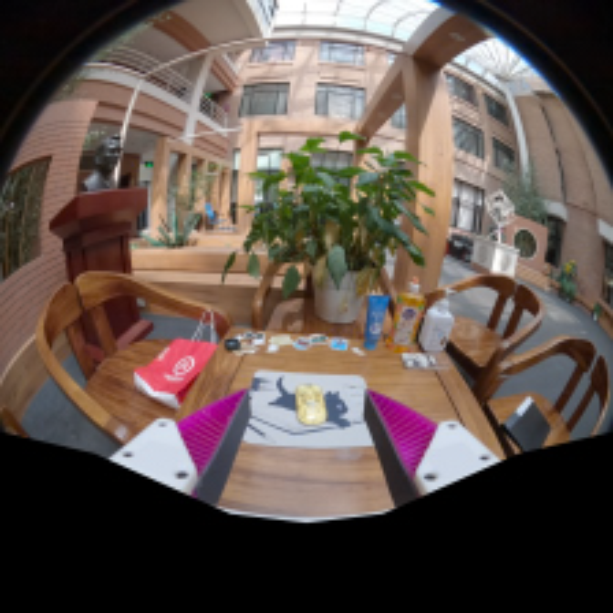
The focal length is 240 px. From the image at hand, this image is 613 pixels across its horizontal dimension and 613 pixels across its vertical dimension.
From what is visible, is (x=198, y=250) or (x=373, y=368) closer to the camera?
(x=373, y=368)

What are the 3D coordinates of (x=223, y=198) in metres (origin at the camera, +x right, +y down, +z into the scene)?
(-2.673, -3.428, 6.771)

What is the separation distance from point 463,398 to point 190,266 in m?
2.344

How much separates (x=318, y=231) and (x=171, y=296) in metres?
0.664

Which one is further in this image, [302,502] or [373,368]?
[373,368]

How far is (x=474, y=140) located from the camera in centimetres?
491.5

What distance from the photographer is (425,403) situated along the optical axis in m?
0.464

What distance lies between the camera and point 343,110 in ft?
16.428

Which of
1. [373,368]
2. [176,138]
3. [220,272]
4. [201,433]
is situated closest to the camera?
[201,433]

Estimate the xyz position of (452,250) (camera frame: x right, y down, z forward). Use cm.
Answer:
(429.4, -163.0, 596.0)

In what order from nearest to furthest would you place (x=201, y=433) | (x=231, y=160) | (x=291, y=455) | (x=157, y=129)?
(x=201, y=433), (x=291, y=455), (x=157, y=129), (x=231, y=160)

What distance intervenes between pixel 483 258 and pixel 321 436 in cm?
634.1

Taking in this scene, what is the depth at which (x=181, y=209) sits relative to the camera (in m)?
4.898

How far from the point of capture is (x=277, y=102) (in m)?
5.095

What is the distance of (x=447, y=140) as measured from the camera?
1215mm

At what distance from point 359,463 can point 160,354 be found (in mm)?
773

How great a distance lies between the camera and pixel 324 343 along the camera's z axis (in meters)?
0.683

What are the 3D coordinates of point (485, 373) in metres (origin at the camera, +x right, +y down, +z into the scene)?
(0.760, 0.288, 0.770)

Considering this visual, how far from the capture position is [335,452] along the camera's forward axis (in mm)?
355

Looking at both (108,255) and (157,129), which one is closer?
(108,255)

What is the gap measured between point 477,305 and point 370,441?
3.233 metres

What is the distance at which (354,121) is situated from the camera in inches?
139.90

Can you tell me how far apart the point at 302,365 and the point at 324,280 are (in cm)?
51.2
